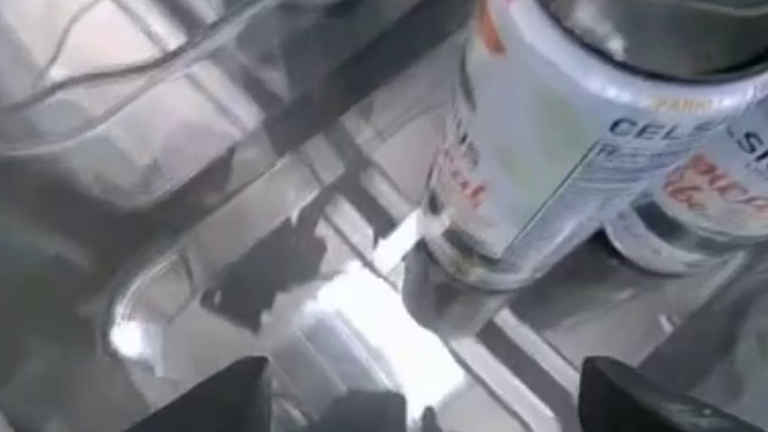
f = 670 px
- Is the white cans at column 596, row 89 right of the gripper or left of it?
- Pretty sure it's right.
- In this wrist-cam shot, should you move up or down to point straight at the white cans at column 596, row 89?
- It has to go up to point at the white cans at column 596, row 89.
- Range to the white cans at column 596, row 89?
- It's roughly 10.8 cm from the lens.
